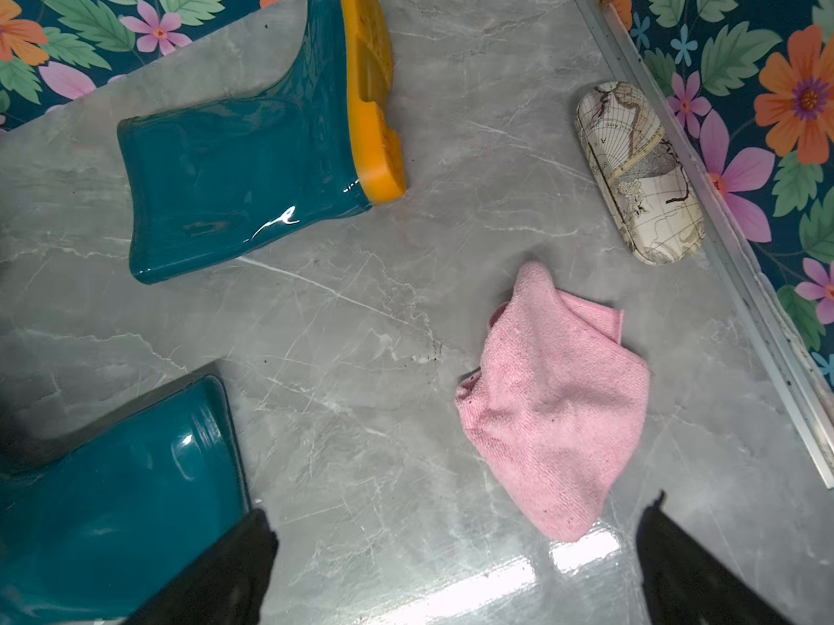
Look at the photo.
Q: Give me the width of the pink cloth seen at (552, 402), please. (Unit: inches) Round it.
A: 6 inches
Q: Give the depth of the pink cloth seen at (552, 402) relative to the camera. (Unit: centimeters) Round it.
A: 29 centimeters
